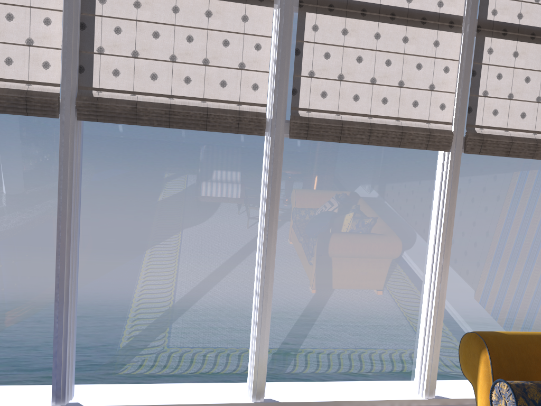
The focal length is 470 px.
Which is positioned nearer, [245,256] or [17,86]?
[17,86]

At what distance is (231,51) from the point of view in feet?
11.4

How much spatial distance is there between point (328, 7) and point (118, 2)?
153cm

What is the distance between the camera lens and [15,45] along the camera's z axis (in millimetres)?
3222

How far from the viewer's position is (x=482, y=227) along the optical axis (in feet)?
87.4

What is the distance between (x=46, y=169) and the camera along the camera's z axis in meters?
22.9

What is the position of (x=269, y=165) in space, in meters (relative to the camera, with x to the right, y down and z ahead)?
(-0.09, -0.32, 3.60)

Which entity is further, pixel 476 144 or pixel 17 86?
pixel 476 144

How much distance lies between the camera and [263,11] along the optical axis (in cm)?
349

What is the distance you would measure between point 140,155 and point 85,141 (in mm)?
2770

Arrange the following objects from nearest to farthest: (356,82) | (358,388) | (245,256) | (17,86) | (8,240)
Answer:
(17,86), (356,82), (358,388), (8,240), (245,256)

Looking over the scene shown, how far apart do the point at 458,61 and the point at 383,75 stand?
667 millimetres

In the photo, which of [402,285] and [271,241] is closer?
[271,241]

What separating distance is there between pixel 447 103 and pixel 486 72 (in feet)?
1.39

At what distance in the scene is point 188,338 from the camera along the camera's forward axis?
24106mm

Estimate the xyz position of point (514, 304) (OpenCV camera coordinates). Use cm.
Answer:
(1297, 532, 2594)

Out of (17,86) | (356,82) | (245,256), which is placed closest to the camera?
(17,86)

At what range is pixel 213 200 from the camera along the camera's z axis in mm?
25349

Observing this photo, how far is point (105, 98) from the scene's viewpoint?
3.34m

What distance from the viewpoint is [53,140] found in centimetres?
2345

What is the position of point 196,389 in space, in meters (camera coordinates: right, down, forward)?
(-1.22, 2.63, 6.79)

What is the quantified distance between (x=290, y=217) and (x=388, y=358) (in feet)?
31.1

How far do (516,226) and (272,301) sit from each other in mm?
14304
